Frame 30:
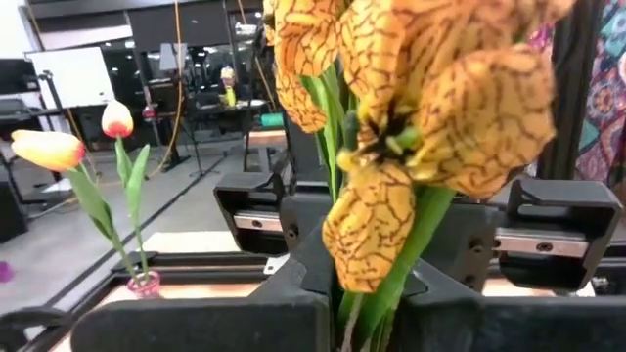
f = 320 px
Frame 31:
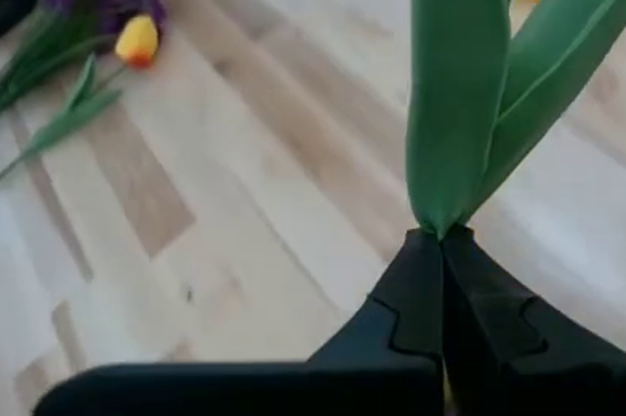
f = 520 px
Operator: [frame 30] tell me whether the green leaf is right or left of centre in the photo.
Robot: left
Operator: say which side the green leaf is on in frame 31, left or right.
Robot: right
